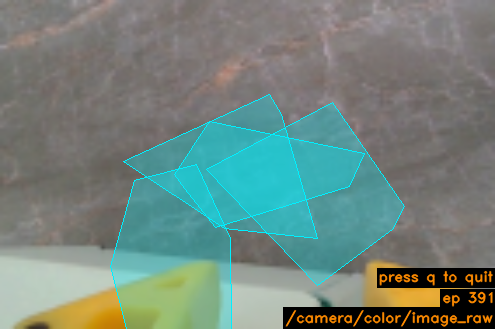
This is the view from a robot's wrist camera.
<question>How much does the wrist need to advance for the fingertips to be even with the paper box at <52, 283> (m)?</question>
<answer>0.030</answer>
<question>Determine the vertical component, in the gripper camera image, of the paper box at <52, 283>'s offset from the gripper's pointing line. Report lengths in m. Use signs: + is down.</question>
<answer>+0.033</answer>
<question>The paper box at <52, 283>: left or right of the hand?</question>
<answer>left</answer>
